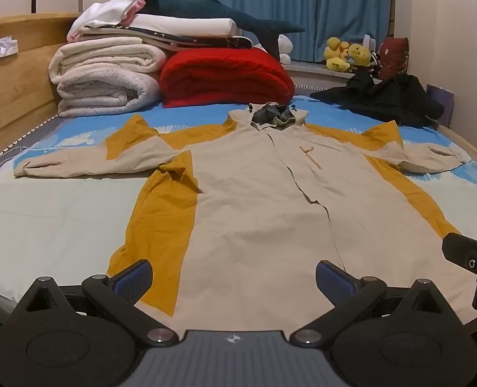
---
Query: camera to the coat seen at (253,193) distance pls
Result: 433 millimeters.
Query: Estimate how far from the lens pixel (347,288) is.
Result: 94 millimeters.
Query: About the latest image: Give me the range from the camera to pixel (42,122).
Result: 921 millimeters.
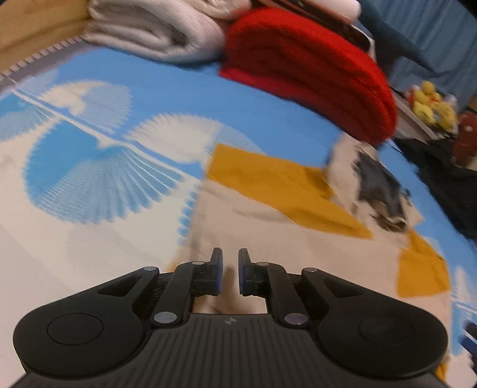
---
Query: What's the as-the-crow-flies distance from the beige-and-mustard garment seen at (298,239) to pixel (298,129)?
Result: 329 millimeters.
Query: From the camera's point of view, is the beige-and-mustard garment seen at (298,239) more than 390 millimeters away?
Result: No.
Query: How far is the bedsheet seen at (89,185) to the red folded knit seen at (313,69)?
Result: 555 millimeters.
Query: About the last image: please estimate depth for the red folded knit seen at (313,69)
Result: 473 millimeters.
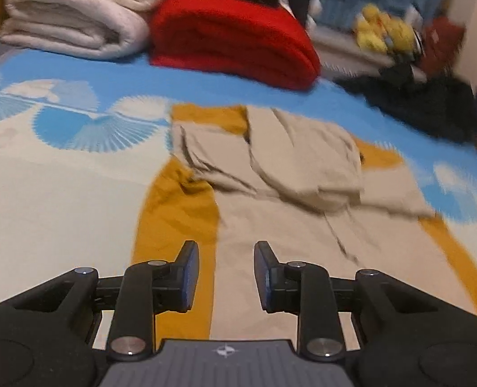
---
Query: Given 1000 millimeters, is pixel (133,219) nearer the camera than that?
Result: Yes.
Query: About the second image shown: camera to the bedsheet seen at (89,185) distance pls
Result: 246 millimeters.
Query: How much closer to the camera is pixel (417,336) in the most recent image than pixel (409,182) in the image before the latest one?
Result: 494 millimeters.
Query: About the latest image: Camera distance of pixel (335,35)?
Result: 1648 millimeters.
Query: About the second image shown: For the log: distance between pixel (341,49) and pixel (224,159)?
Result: 439 millimeters.
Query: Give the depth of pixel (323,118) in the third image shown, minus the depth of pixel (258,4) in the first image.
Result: -739 millimeters.
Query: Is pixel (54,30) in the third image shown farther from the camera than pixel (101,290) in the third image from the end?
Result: Yes.
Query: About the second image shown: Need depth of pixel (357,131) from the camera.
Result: 570 millimeters.
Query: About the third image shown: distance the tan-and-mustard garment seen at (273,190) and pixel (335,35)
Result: 1467 millimeters.
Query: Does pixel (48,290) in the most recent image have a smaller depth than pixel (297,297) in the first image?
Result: Yes.
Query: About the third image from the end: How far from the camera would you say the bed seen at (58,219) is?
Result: 367 millimeters.
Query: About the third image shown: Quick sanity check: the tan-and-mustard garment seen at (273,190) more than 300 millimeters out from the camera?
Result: Yes.
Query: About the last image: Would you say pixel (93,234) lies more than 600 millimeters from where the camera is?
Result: No.
